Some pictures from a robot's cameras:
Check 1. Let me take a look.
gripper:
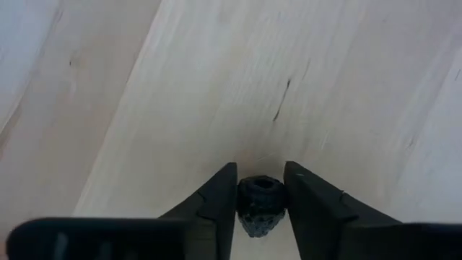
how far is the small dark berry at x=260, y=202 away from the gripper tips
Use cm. approx 2.3cm
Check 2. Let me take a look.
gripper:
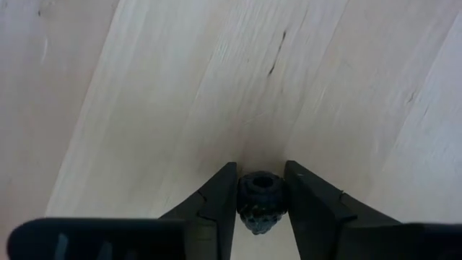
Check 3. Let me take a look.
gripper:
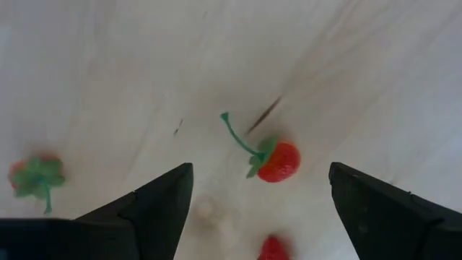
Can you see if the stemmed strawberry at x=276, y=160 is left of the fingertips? No
